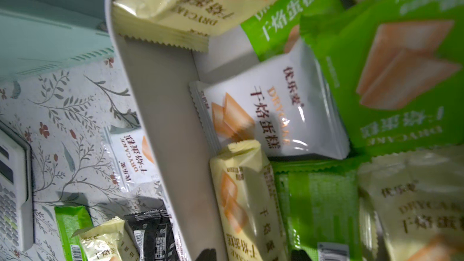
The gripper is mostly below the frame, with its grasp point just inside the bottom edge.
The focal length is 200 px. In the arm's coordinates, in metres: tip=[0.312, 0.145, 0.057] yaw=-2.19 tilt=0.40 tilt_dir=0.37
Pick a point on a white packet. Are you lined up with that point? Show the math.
White packet: at (272, 104)
Spot straight below the gripper: (256, 259)
Gap right in the image ≈ 0.001 m
Gap up in the image ≈ 0.067 m
Image right, in the arm's axes = (cos(yaw), sin(yaw)) = (cos(-2.19), sin(-2.19)) = (-0.580, -0.814)
Image up, in the arm's axes = (-sin(yaw), cos(yaw)) = (0.814, -0.580)
Move = gap right · image right + gap up · image up = 0.001 · (-0.580, -0.814) + 0.067 · (0.814, -0.580) = (0.054, -0.040) m
Goal = tip + move = (0.312, 0.145) + (0.054, -0.040) = (0.366, 0.105) m
Length of the move = √(0.054² + (-0.040)²) = 0.067 m
Lined up (within 0.02 m)? 0.067 ≥ 0.02, so no
